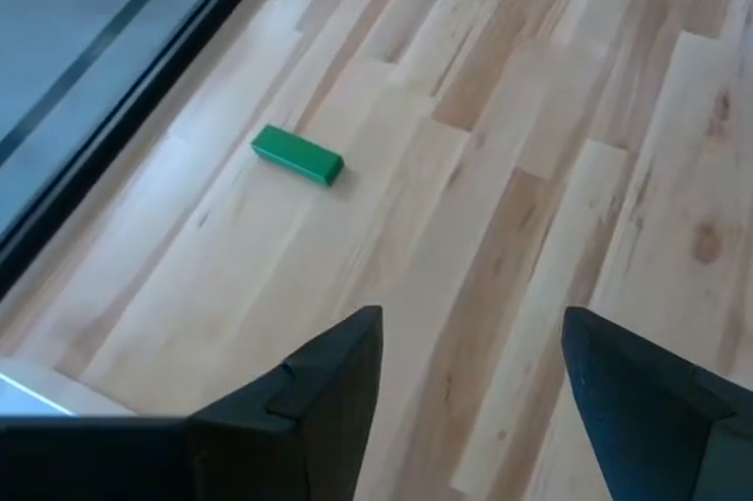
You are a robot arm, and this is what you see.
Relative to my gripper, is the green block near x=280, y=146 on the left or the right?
left

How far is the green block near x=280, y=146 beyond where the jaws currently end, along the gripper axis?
roughly 0.282 m

